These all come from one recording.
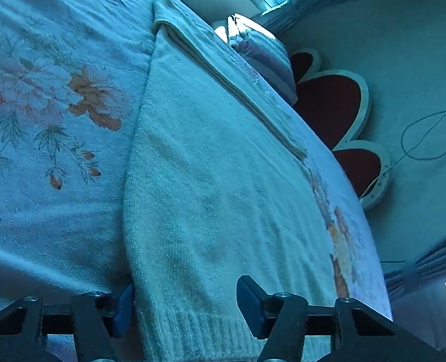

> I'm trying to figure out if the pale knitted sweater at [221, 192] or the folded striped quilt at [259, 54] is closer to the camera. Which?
The pale knitted sweater.
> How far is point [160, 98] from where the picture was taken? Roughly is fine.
26 cm.
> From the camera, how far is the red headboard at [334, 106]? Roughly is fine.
166 cm.
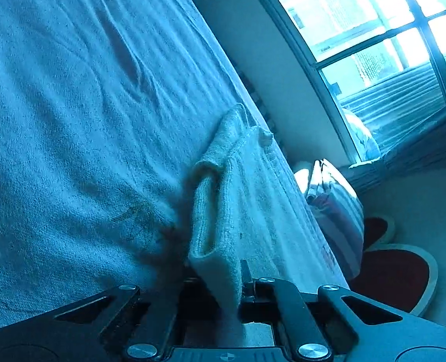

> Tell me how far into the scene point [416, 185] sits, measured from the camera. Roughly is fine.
173 cm.
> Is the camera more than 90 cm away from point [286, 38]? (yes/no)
Yes.
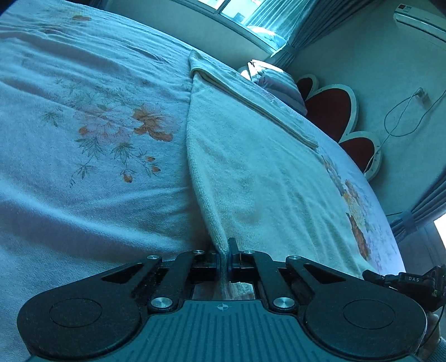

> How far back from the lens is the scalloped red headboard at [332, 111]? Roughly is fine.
148 cm.
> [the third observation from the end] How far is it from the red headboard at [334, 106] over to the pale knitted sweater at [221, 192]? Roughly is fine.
163 cm.
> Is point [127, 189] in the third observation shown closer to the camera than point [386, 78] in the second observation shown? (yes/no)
Yes.
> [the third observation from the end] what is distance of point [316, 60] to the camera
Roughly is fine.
195 cm.
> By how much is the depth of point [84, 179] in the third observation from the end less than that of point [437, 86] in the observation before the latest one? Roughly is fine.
142 cm.
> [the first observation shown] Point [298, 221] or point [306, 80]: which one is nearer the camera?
Point [298, 221].
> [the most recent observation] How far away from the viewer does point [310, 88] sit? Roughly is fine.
176 cm.
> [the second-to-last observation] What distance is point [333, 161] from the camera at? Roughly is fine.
191 cm.
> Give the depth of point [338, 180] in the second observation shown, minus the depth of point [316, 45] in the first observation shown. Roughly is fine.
-50 cm.
